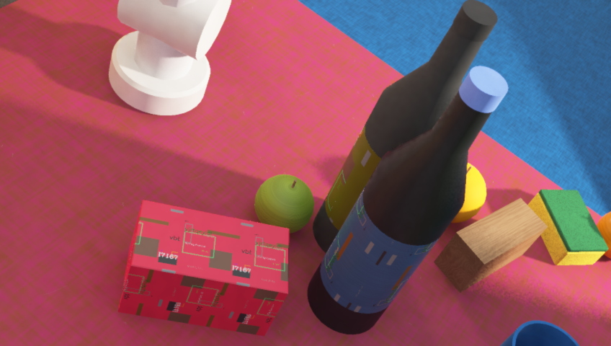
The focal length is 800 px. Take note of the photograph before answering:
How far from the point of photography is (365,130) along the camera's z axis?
2.351ft

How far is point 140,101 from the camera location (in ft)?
2.759

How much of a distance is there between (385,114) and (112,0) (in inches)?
17.13

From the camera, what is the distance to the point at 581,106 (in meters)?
2.502

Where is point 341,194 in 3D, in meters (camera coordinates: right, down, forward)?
(0.034, 0.021, 0.762)

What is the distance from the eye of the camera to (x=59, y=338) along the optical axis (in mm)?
663

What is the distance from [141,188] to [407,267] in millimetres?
281

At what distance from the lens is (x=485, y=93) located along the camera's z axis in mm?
554

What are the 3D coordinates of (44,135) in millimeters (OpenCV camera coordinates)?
(-260, -38, 794)

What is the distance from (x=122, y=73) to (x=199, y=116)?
96 mm

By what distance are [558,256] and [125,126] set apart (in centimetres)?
49.7

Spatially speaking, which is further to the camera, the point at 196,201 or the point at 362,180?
the point at 196,201

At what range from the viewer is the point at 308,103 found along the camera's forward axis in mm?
947

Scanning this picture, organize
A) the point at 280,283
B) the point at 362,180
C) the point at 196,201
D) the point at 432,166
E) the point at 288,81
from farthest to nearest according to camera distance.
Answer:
the point at 288,81 → the point at 196,201 → the point at 362,180 → the point at 280,283 → the point at 432,166

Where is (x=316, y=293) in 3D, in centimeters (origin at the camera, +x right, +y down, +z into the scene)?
(1.0, 11.3, 74.7)

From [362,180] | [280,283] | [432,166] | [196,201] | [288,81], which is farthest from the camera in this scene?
[288,81]

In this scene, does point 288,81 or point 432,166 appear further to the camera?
point 288,81

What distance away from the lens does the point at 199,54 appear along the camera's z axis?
80.9 cm

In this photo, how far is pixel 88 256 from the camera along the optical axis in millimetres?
722

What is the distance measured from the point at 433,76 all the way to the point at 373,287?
18.9 cm

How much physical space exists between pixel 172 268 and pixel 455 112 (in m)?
0.260

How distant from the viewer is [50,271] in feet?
2.298
